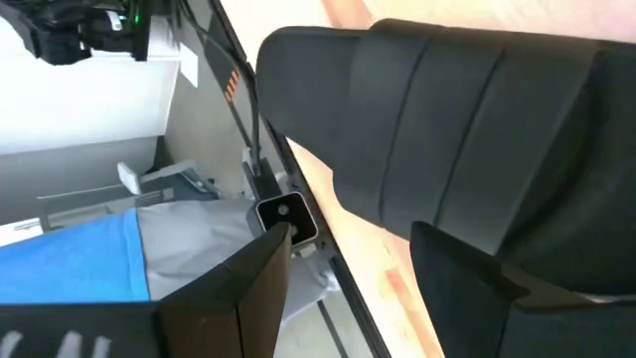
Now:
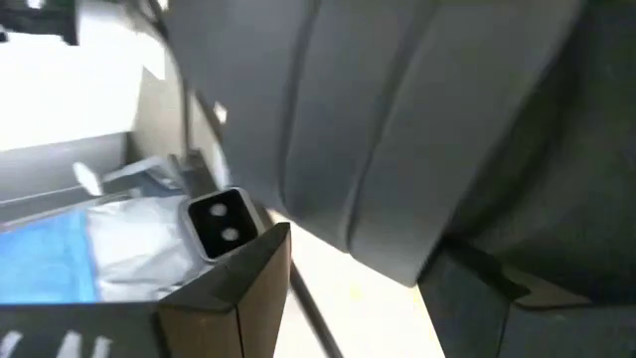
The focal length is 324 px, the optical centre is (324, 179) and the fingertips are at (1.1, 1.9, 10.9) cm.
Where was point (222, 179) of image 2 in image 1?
[284, 184]
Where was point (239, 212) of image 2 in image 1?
[299, 212]
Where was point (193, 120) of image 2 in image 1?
[259, 131]
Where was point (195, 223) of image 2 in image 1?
[264, 220]
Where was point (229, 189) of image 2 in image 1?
[291, 193]
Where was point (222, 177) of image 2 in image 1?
[284, 182]
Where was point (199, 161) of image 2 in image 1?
[267, 168]
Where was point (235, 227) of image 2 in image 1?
[294, 224]
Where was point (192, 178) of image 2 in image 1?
[259, 183]
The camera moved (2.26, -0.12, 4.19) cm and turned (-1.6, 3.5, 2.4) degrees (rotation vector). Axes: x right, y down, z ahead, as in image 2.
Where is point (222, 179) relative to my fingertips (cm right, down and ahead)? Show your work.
Match in image 1: (284, 184)
Lens distortion: small
Without the rotation = (284, 184) rotated by (1.6, -3.5, -2.4) degrees = (264, 177)
Shift in x = 264 - 222 = 42 px
Pixels from centre = 264 - 324 = -60 px
Depth = (focal length * move right - pixels from centre * move ahead) / shift = (324 * 2.26 - (-60) * 4.19) / 42 = (732.24 - (-251.4)) / 42 = 983.64 / 42 = 23.4 cm
Right of the camera = (x - centre x) * depth / focal length = (222 - 324) * 23.4 / 324 = -7.4 cm
Down from the camera = (y - centre y) * depth / focal length = (179 - 179) * 23.4 / 324 = 0.0 cm
Offset = (right, down, depth) - fingertips = (-7.4, 0.0, 23.4) - (1.1, 1.9, 10.9) = (-8.5, -1.9, 12.5) cm
Between the fingers? no
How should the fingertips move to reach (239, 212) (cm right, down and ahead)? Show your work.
Match in image 1: (299, 212)
Lens distortion: small
Without the rotation = (299, 212) rotated by (1.6, -3.5, -2.4) degrees = (280, 205)
Shift in x = 280 - 239 = 41 px
Pixels from centre = 280 - 324 = -44 px
Depth = (focal length * move right - pixels from centre * move ahead) / shift = (324 * 2.26 - (-44) * 4.19) / 41 = (732.24 - (-184.36)) / 41 = 916.6 / 41 = 22.4 cm
Right of the camera = (x - centre x) * depth / focal length = (239 - 324) * 22.4 / 324 = -5.9 cm
Down from the camera = (y - centre y) * depth / focal length = (212 - 179) * 22.4 / 324 = 2.3 cm
Offset = (right, down, depth) - fingertips = (-5.9, 2.3, 22.4) - (1.1, 1.9, 10.9) = (-7.0, 0.4, 11.5) cm
Between the fingers? no
